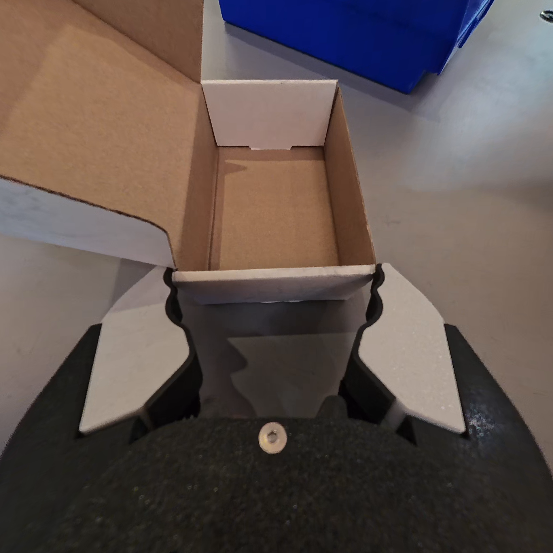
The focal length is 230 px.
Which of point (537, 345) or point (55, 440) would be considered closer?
point (55, 440)

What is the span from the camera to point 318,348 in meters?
0.154

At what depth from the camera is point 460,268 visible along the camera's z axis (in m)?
0.177

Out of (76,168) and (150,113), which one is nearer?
(76,168)

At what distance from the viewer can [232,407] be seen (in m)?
0.141

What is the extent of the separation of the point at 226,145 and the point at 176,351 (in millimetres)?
201

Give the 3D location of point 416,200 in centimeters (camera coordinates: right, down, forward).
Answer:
(12.1, -6.6, 20.1)

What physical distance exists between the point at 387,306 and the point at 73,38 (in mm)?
201

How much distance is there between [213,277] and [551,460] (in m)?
0.215

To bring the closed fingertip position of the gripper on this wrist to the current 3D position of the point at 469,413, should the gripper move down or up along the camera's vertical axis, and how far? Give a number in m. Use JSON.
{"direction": "down", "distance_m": 0.044}

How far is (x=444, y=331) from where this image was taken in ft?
0.260

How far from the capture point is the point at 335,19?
0.236m

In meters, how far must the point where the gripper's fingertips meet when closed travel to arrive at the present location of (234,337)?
0.060

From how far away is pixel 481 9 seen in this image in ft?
0.749

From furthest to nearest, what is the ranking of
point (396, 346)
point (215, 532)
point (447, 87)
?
1. point (447, 87)
2. point (396, 346)
3. point (215, 532)

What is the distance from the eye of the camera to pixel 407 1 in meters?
0.196

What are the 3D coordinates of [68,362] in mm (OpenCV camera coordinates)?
(-62, 25, 69)

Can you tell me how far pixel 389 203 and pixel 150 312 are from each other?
0.199 m

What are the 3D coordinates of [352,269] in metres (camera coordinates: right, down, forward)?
(0.038, -0.004, 0.117)

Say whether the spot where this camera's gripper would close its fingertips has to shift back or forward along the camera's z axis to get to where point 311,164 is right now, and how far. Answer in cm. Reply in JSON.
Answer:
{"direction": "forward", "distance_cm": 6.7}

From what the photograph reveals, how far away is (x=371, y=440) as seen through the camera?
0.049 metres

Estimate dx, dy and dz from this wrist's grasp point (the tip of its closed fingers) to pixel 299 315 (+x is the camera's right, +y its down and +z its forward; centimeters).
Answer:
(1.7, 3.7, 1.9)

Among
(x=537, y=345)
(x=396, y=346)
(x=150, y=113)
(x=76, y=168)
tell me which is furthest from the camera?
(x=537, y=345)

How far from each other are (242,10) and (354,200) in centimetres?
31.7

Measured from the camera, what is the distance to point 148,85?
0.456ft

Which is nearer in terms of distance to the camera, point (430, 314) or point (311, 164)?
point (430, 314)

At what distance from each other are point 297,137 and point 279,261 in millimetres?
119
